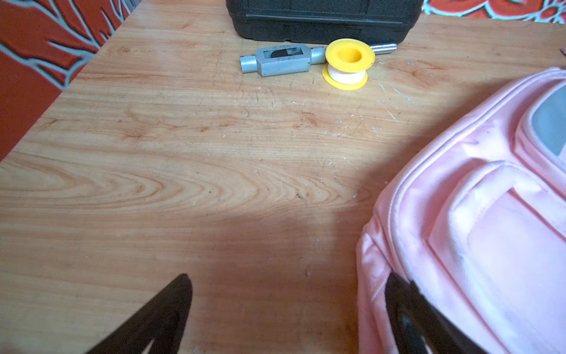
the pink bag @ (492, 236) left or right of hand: right
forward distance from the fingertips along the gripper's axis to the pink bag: 38 mm
